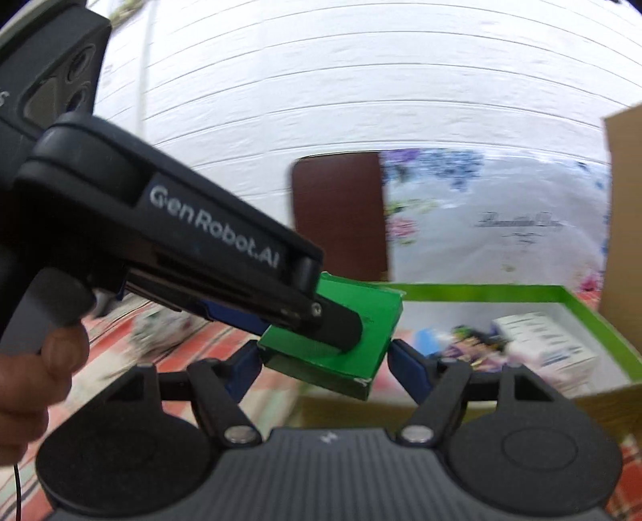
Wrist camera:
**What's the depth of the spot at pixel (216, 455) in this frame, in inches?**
2 in.

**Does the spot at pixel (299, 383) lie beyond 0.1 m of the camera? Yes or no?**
Yes.

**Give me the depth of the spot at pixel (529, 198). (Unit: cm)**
41 cm.

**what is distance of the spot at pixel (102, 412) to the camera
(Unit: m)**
0.05 m.

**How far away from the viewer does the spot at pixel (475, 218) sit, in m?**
0.44 m.

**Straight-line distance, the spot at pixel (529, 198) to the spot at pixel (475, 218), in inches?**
4 in.

